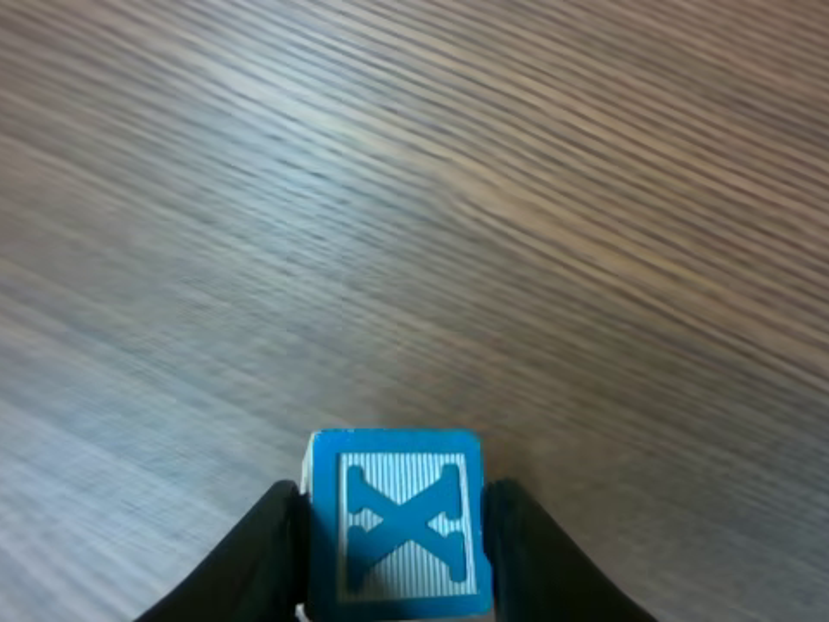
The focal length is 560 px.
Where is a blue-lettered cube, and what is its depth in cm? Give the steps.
Location: (399, 567)
Edges: (312, 528), (481, 518)
Size in pixels = sqrt((481 - 312)^2 + (528 - 518)^2) = 169 px
Real size ≈ 2.7 cm
Distance = focal length * real size / size in pixels = 560 * 2.7 / 169 = 8.9 cm
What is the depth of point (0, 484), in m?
0.156
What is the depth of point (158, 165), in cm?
14.7
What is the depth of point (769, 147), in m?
0.125
